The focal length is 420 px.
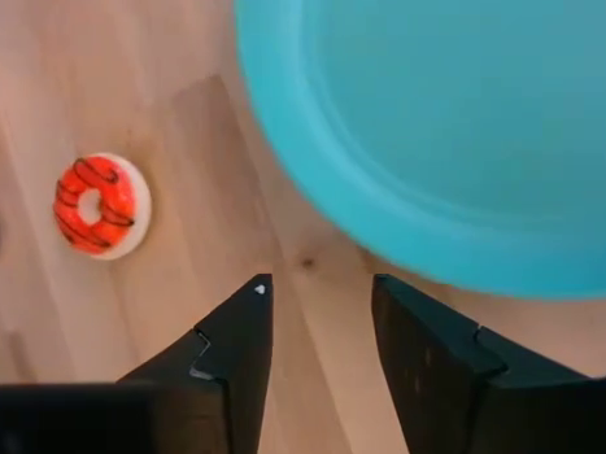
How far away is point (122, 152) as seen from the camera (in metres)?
0.205

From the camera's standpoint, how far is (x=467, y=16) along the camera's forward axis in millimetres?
152

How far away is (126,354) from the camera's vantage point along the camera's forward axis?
0.696 ft

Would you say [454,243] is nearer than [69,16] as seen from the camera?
Yes

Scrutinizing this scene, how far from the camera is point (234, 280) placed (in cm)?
19.2

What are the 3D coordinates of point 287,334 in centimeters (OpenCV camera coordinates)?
(-0.7, 4.7, 18.5)

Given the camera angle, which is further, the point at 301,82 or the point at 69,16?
the point at 69,16

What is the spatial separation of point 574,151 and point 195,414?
150 mm

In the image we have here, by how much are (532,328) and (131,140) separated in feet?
0.628

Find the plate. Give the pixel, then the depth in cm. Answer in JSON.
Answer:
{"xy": [488, 123], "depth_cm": 15.2}

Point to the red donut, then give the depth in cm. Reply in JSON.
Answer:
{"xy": [101, 205], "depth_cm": 19.0}

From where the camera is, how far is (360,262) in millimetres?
173

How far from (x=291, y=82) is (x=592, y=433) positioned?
0.145m

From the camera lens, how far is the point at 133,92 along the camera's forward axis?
0.660 ft

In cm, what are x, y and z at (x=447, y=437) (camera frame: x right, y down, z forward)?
(2.5, 3.6, 7.3)

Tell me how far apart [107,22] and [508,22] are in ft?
0.589

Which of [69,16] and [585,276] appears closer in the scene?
[585,276]

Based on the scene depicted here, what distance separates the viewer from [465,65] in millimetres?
153

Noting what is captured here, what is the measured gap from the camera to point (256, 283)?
3.93 inches
